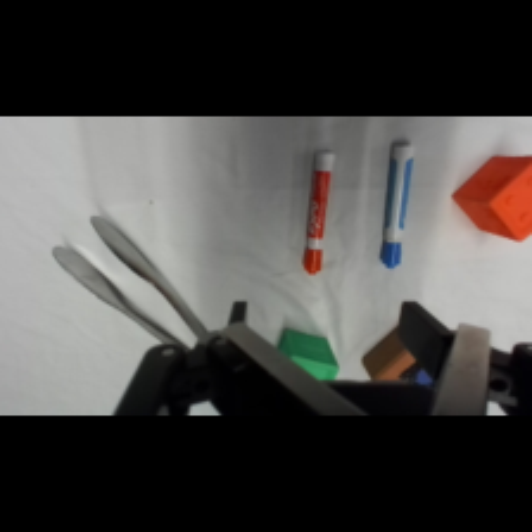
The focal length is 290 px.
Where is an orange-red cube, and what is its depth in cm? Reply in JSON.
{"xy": [499, 198], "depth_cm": 25.8}
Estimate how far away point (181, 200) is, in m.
0.293
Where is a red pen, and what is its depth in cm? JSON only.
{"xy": [317, 212], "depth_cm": 28.8}
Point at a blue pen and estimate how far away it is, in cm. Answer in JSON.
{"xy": [395, 205], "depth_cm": 29.0}
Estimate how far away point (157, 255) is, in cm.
31.1
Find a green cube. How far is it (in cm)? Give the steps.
Location: (309, 352)
Edge pixels: (282, 330), (337, 372)
Size in pixels = √((337 − 282)² + (372 − 330)²) = 69 px
Real size ≈ 7.7 cm
Distance from the camera = focal length × real size / size in pixels = 290 × 7.7 / 69 = 32.4 cm
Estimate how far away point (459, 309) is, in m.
0.350
